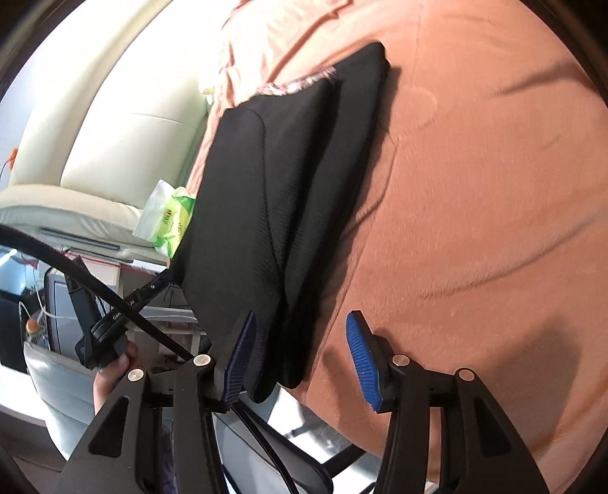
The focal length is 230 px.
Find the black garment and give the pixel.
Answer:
(265,198)

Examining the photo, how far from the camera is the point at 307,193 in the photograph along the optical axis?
0.145m

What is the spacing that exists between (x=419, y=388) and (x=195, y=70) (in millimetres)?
733

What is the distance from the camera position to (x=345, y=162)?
13.0 cm

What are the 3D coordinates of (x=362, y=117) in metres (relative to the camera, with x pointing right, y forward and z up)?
(0.036, 0.125, 0.085)

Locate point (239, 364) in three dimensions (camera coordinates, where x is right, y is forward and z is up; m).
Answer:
(-0.024, 0.086, -0.041)

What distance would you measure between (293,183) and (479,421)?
0.495ft

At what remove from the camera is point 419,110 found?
0.105 metres

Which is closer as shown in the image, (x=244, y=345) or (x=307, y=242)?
(x=244, y=345)

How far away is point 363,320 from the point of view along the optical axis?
108 millimetres

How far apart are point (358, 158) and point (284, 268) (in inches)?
3.09

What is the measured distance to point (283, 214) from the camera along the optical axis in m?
0.147

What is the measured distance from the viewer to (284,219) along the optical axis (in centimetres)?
14.6

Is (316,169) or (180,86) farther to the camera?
(180,86)

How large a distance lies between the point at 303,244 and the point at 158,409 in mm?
113

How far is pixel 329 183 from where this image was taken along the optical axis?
13.6 centimetres

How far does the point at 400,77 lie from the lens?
11.3cm

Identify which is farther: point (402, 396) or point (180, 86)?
point (180, 86)
